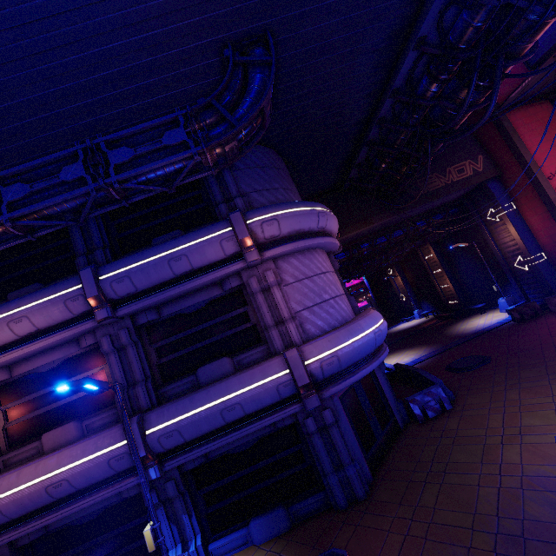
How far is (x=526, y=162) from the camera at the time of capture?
17.1 metres

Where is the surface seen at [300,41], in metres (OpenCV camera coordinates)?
(0.64, -6.79, 7.97)

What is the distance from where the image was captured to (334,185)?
18.5 metres

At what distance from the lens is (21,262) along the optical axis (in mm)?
9820

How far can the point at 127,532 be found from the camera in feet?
27.3

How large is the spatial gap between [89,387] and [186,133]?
683cm

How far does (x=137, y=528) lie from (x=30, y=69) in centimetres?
1238

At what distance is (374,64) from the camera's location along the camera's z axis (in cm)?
993

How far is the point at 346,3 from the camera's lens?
24.5 feet

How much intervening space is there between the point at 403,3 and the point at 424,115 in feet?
17.8

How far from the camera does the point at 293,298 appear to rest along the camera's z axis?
949 cm

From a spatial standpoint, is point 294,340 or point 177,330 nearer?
point 294,340

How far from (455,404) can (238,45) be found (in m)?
14.3

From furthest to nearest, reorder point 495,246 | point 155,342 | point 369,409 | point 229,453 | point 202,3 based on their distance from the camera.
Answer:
point 495,246, point 369,409, point 155,342, point 229,453, point 202,3

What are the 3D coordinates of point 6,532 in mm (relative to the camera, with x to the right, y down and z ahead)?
(-7324, 6879, 7500)

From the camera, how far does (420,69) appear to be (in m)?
10.6

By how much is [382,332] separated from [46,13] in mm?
11619

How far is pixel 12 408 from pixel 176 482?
19.3 ft

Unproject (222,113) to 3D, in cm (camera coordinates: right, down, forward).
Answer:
(-136, -405, 684)

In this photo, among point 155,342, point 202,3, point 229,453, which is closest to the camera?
point 202,3

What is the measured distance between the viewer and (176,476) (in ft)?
26.9

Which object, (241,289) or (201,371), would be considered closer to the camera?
(201,371)

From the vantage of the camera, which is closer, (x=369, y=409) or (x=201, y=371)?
(x=201, y=371)
